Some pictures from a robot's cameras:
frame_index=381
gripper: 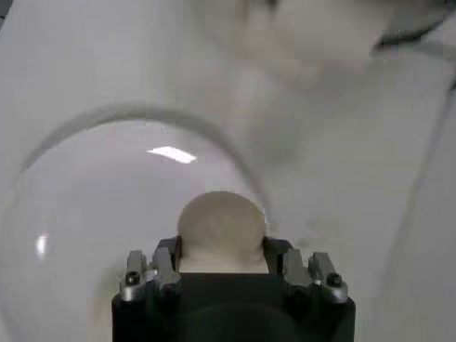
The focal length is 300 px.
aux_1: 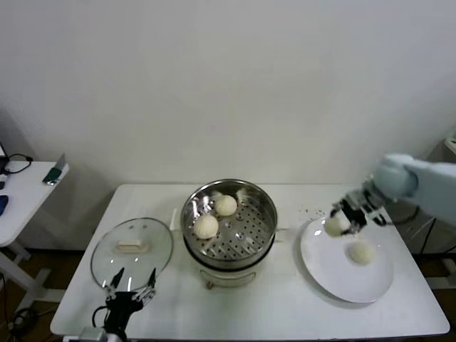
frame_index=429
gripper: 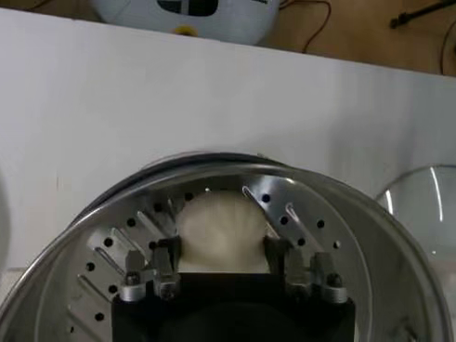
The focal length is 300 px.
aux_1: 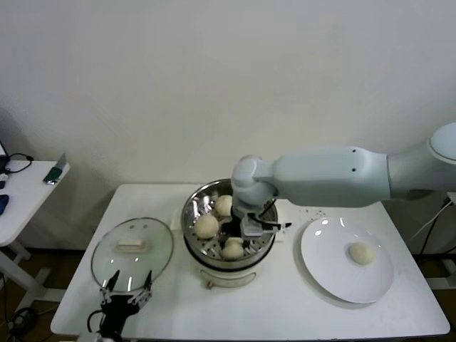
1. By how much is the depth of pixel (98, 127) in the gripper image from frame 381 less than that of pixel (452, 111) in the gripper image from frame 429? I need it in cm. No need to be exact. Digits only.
13
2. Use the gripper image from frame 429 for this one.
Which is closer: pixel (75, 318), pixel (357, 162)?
pixel (75, 318)
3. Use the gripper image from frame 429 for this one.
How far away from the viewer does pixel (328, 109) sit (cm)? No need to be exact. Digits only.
41
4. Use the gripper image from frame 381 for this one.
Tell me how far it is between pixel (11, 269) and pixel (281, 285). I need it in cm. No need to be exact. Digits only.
32
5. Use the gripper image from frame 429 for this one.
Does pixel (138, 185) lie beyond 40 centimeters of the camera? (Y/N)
N
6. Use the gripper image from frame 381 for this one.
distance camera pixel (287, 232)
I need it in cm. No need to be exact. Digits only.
42
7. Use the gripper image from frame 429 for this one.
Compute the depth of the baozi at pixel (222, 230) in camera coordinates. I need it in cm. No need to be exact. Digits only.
23
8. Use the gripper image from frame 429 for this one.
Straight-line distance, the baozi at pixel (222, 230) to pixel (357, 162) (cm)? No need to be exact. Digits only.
28
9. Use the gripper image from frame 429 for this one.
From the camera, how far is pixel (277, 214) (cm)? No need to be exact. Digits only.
25
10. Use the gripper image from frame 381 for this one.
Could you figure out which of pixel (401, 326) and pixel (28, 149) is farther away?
pixel (401, 326)
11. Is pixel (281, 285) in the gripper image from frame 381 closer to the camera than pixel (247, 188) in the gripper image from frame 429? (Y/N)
Y
